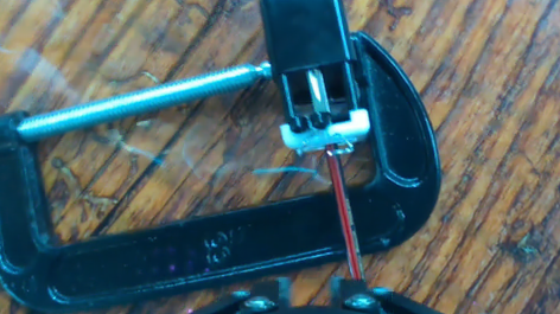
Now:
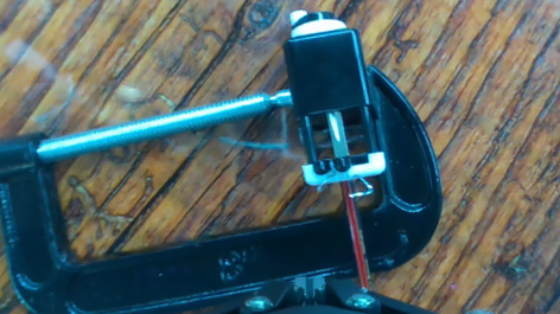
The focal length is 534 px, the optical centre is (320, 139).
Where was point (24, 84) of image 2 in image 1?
[9, 65]
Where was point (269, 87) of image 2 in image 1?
[257, 59]
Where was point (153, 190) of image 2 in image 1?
[138, 170]
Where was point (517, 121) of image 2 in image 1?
[521, 89]
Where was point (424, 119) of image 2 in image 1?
[420, 89]
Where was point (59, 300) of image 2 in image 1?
[41, 285]
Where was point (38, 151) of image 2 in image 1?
[19, 128]
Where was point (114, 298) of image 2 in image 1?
[97, 282]
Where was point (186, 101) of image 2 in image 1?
[172, 77]
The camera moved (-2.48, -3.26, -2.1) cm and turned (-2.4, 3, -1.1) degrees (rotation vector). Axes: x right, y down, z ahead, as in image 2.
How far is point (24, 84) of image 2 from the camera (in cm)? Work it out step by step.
Same point in image 1: (9, 65)
Lens distortion: small
Without the rotation = (9, 65) rotated by (2.4, -3, 1.1) degrees = (-30, 33)
Parallax in x = -30 - 24 = -54 px
Pixels from centre = -30 - 320 = -350 px
Depth = (focal length · move right - pixels from centre · move ahead) / parallax = (534 · (-2.48) - (-350) · (-2.1)) / (-54) = (-1324.32 - 735) / (-54) = -2059.32 / (-54) = 38.1 cm
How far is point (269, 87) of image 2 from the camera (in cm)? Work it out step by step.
Same point in image 1: (257, 59)
Lens distortion: small
Without the rotation = (257, 59) rotated by (2.4, -3, 1.1) degrees = (230, 34)
Parallax in y = 34 - 87 = -53 px
Pixels from centre = 34 - 139 = -105 px
Depth = (focal length · move down - pixels from centre · move ahead) / parallax = (534 · (-3.26) - (-105) · (-2.1)) / (-53) = (-1740.84 - 220.5) / (-53) = -1961.34 / (-53) = 37.0 cm
